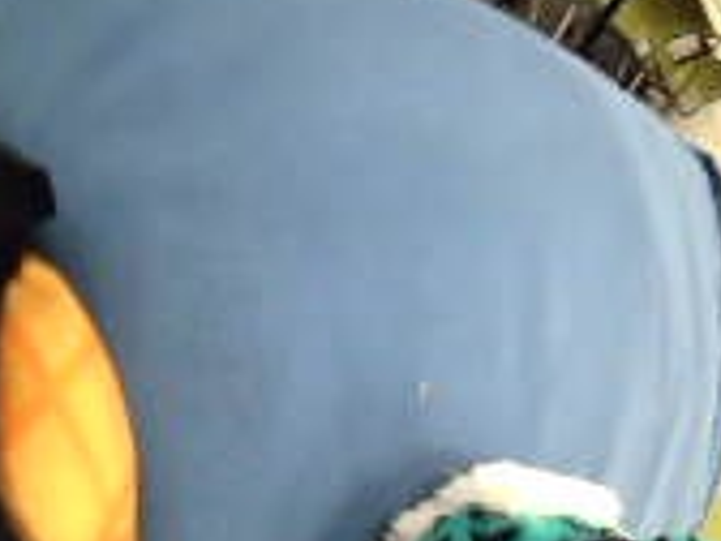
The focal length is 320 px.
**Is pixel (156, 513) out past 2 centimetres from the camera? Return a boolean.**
True

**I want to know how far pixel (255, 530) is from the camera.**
Roughly 6.5 centimetres.

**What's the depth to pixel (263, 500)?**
Roughly 6.7 centimetres.

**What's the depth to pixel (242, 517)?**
Roughly 6.4 centimetres.

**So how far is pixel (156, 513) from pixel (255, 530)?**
Roughly 2.6 centimetres.

